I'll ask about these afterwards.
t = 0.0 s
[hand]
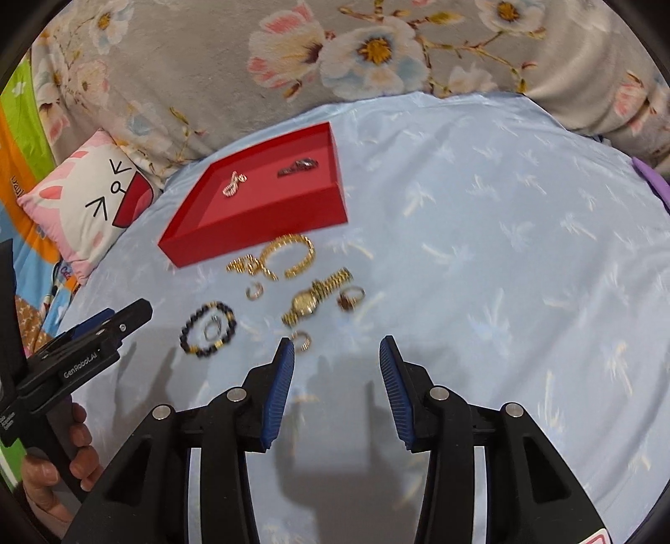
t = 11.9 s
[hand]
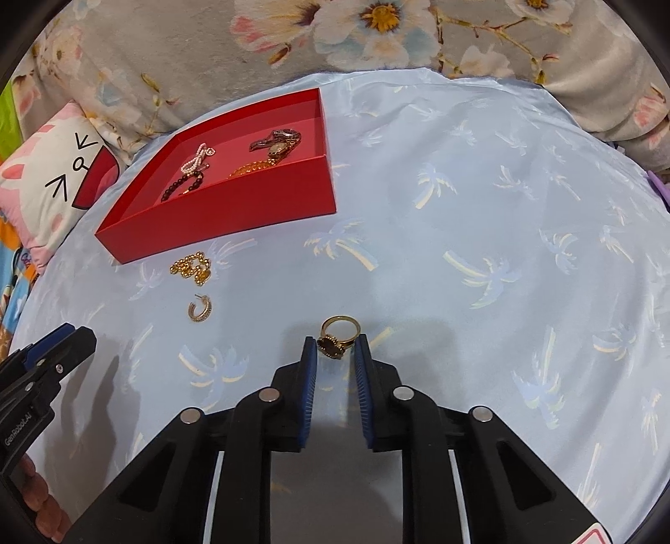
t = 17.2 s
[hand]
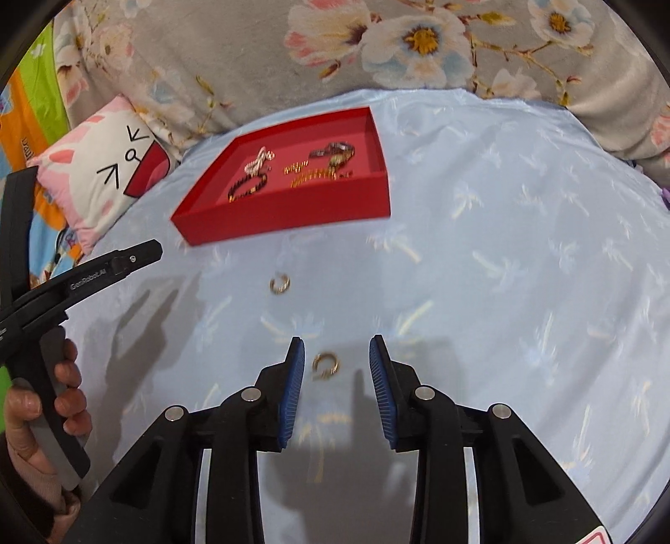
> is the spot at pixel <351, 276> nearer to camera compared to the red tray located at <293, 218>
yes
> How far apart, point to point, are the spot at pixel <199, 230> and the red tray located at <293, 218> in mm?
My estimate is 114 millimeters.
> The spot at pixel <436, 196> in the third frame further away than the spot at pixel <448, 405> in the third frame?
yes
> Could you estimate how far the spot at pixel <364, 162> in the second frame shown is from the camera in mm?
I'd say 230 millimeters.
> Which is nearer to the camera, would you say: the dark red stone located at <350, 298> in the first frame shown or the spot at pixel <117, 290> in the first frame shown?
The dark red stone located at <350, 298> in the first frame shown is the nearer one.
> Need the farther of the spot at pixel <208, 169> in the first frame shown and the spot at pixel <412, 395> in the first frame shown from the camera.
The spot at pixel <208, 169> in the first frame shown is the more distant one.
